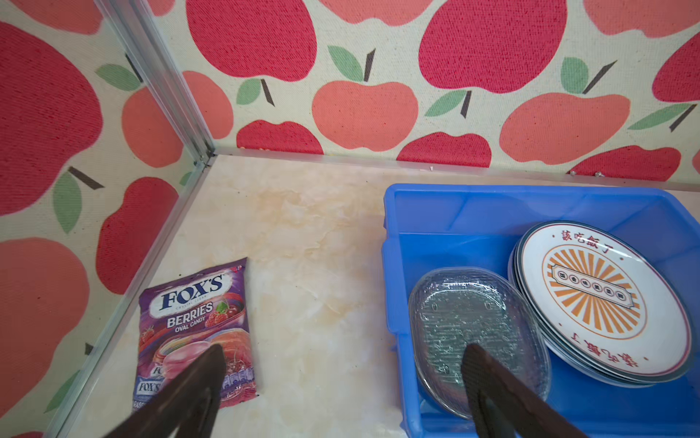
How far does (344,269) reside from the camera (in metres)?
0.355

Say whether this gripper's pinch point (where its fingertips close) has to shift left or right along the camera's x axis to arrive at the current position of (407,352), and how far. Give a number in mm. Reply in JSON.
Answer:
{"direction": "right", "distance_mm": 55}

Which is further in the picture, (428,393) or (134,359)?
(134,359)

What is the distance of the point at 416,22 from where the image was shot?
33.2 cm

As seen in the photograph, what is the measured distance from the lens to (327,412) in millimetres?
266

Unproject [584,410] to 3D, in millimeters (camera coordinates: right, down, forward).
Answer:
(263, 200, 268)

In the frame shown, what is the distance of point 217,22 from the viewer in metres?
0.352

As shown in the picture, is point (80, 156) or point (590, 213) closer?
point (80, 156)

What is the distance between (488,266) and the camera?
1.167 ft

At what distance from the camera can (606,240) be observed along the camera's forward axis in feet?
1.094

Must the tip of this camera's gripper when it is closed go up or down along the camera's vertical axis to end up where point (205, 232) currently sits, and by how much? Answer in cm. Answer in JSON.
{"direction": "up", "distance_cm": 2.4}

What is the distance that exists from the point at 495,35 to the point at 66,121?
0.555 metres

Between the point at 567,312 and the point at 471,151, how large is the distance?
291 millimetres

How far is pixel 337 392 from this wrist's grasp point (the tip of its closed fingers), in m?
0.228

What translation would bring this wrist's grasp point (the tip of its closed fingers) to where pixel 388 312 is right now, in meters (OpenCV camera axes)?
(0.042, 0.036, 0.138)

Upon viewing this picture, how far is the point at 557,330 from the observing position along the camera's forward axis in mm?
269

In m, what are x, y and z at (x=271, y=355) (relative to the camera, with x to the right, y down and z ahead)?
(-0.090, 0.159, 0.296)

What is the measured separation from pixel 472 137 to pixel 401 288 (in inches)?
13.55

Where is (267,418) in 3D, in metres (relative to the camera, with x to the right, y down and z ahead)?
(-0.084, 0.205, 0.263)

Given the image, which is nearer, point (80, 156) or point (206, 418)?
point (206, 418)

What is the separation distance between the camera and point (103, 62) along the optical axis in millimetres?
328

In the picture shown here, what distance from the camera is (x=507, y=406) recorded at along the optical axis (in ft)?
0.228

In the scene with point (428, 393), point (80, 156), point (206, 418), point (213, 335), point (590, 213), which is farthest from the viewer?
point (590, 213)

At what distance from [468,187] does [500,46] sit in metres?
0.201

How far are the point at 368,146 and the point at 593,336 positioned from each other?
0.407 m

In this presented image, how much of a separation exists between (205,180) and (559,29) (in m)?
0.580

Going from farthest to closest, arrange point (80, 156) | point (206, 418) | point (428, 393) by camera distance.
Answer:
point (80, 156) > point (428, 393) > point (206, 418)
